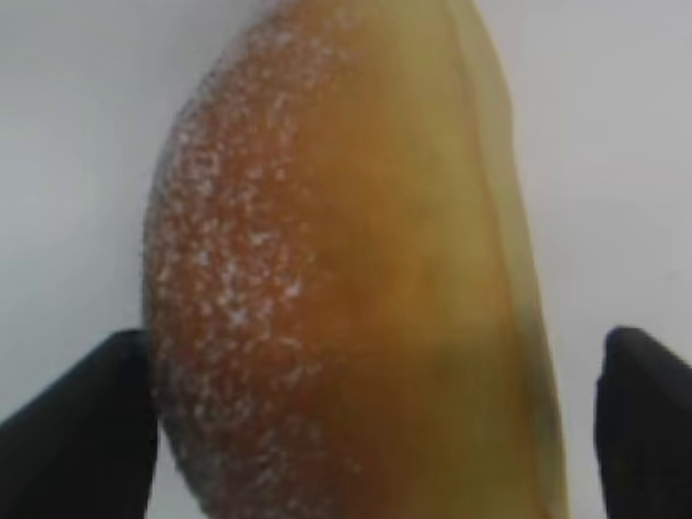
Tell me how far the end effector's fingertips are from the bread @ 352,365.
0.017 m
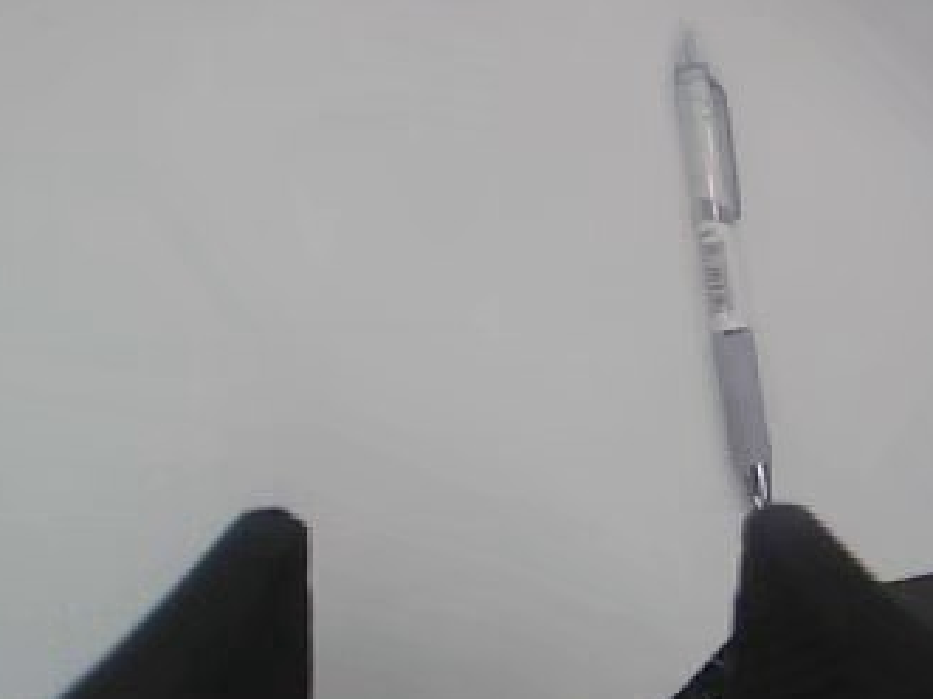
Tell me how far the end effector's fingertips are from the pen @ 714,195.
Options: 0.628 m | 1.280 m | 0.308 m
0.308 m
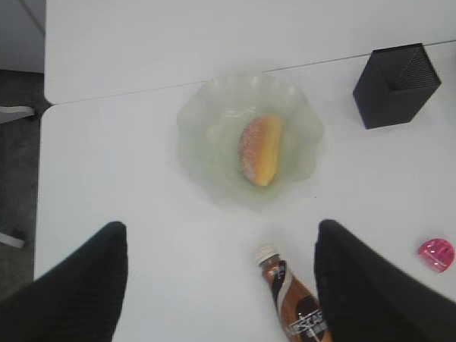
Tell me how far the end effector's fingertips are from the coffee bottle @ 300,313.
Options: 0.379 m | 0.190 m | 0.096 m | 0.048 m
0.379 m
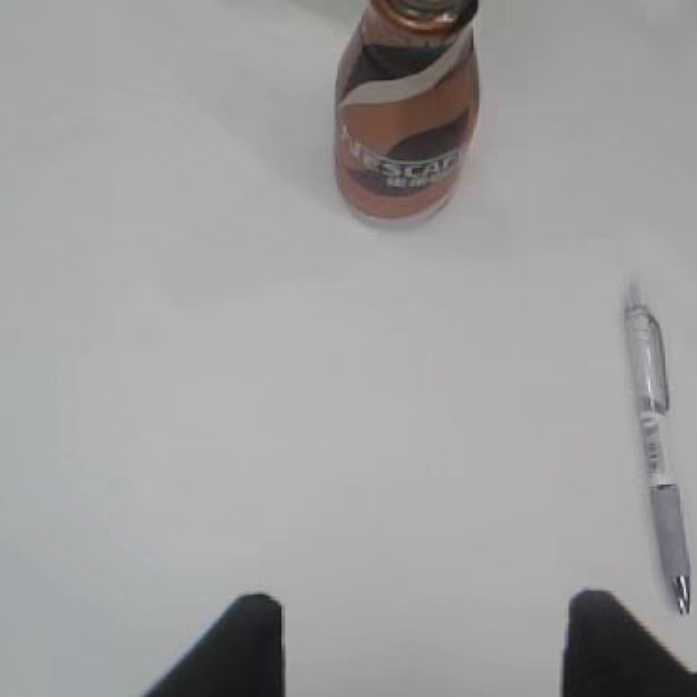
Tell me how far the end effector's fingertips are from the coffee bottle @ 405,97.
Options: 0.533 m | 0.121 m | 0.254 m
0.254 m
